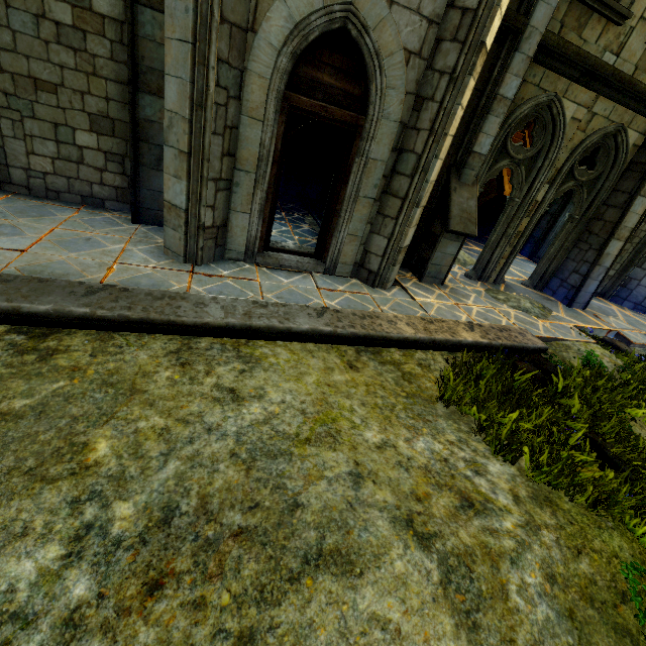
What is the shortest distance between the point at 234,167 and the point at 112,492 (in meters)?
4.72

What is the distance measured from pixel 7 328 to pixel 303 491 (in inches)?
145

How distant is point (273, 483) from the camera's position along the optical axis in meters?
2.55

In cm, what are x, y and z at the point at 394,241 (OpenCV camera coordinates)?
(140, -160, 637)

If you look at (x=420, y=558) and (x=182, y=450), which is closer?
(x=420, y=558)

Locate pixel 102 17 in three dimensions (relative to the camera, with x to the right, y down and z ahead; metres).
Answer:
(-3.65, -5.06, 5.35)

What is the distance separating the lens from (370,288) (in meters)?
6.80

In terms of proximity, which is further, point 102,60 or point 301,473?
point 102,60

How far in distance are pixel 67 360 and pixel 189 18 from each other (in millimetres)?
4183

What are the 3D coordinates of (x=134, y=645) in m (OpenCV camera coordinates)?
(-1.06, 1.82, 1.82)

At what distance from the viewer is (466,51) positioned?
15.9ft

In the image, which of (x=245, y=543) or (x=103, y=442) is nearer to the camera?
(x=245, y=543)

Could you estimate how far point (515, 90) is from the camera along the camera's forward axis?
623 centimetres

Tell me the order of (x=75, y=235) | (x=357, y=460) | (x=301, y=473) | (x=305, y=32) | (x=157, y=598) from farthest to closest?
(x=75, y=235), (x=305, y=32), (x=357, y=460), (x=301, y=473), (x=157, y=598)

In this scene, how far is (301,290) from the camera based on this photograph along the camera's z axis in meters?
5.81

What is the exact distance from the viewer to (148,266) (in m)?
5.10

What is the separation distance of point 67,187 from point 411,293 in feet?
23.8

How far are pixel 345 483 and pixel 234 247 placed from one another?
183 inches

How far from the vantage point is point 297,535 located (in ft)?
7.42

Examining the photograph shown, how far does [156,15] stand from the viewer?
5.13 m

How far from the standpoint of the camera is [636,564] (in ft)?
8.32

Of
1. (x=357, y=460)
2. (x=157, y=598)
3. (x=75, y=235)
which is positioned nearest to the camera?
(x=157, y=598)

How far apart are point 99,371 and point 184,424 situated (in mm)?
1162
